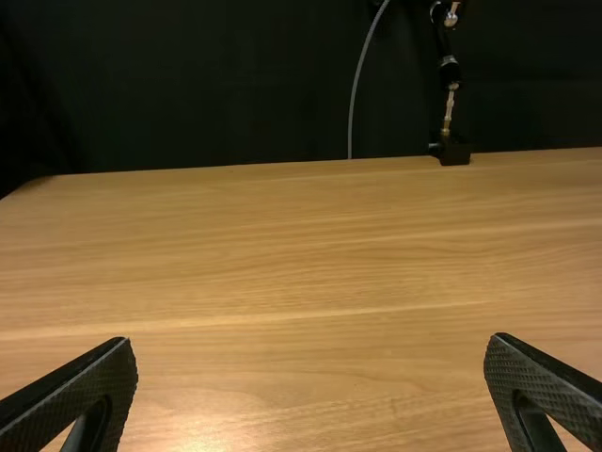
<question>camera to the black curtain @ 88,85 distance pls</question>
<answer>The black curtain @ 88,85 lies at roughly 62.3 centimetres from the camera.</answer>
